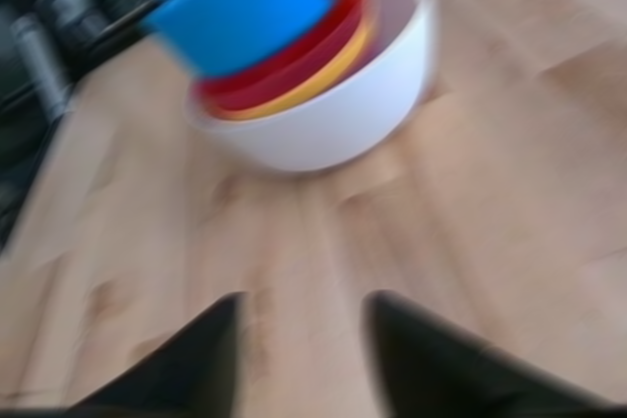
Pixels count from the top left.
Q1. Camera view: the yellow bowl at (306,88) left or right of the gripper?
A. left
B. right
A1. B. right

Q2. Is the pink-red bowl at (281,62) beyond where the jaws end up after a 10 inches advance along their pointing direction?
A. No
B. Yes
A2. A. No

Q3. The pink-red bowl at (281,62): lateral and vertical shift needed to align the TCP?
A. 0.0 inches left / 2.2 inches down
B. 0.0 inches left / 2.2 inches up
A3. B. 0.0 inches left / 2.2 inches up

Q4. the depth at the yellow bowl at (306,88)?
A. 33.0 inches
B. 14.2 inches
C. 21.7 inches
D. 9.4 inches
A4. D. 9.4 inches

